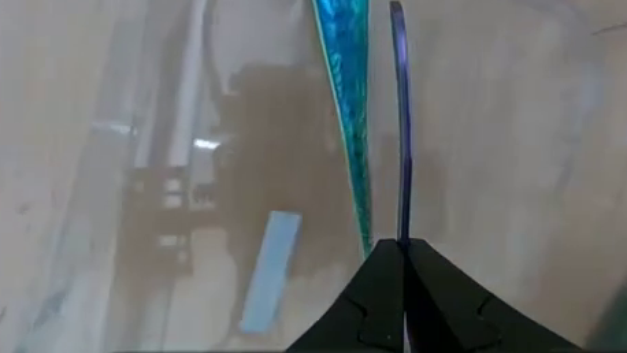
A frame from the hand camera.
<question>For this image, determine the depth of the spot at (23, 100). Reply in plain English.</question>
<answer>The camera's distance to the spot at (23, 100) comes out to 12.4 centimetres.</answer>
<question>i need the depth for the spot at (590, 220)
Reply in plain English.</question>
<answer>In this image, the depth of the spot at (590, 220) is roughly 14.6 centimetres.</answer>
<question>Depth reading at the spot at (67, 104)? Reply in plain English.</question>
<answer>Looking through the camera, the spot at (67, 104) is about 12.5 centimetres away.</answer>
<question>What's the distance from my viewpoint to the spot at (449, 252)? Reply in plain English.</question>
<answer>The spot at (449, 252) has a depth from the camera of 14.2 centimetres.</answer>
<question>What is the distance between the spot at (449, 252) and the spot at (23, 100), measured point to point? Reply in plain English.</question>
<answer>The direct distance between the spot at (449, 252) and the spot at (23, 100) works out to 13.0 centimetres.</answer>
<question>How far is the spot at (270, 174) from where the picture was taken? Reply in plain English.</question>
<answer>The range from the camera to the spot at (270, 174) is 13.3 centimetres.</answer>
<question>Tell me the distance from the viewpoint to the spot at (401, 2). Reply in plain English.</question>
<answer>The camera sees the spot at (401, 2) at a depth of 12.9 centimetres.</answer>
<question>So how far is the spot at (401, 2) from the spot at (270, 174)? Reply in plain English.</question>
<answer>From the spot at (401, 2) to the spot at (270, 174) it is 6.4 centimetres.</answer>
